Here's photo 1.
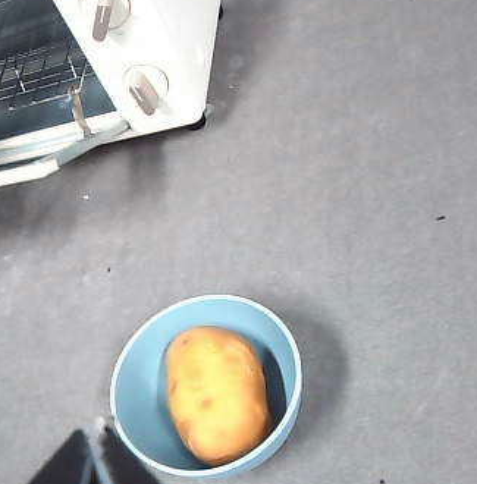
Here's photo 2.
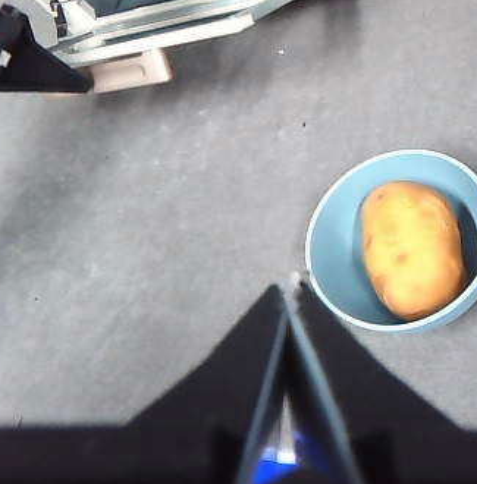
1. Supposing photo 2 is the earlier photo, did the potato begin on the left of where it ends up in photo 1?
no
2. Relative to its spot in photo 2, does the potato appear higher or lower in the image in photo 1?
lower
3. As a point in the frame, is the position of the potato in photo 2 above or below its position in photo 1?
above
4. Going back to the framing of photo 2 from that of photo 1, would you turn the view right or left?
left
